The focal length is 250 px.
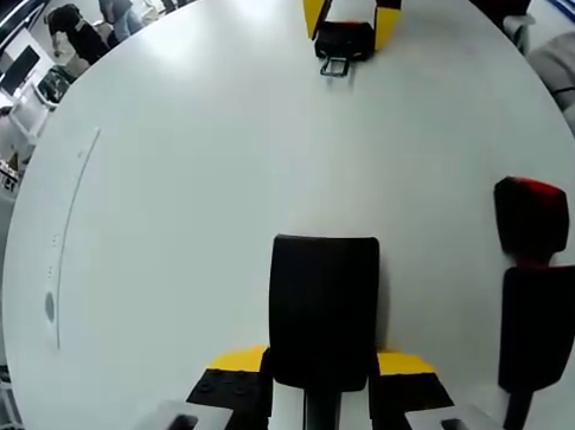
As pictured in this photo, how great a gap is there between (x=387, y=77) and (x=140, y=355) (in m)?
0.305

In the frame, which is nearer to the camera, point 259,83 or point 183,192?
point 183,192

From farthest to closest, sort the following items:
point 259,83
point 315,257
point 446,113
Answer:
1. point 259,83
2. point 446,113
3. point 315,257

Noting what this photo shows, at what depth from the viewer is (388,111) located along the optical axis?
0.550 feet

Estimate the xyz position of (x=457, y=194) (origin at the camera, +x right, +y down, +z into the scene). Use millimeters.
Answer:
(109, -14, 136)

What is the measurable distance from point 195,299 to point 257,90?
0.177 meters

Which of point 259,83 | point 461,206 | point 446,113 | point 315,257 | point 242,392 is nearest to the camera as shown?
point 242,392

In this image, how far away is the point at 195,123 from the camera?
0.210 meters

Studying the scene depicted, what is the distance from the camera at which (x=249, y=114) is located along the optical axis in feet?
0.644

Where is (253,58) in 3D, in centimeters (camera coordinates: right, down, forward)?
(-4.1, -16.4, 22.7)

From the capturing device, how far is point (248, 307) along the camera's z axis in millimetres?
145

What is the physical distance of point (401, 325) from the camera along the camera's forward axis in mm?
121

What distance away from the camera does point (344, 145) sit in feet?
0.544

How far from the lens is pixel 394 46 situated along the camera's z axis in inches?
7.61

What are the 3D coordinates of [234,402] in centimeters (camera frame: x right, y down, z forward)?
(-1.9, 5.7, 6.0)

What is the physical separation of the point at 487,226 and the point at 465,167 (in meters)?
0.045

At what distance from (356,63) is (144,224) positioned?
0.759ft

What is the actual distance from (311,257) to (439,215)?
0.291ft

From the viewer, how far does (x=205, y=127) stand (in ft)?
0.670

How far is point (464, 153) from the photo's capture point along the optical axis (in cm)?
14.3

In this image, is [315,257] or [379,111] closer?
[315,257]

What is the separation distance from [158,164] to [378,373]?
22.6 centimetres
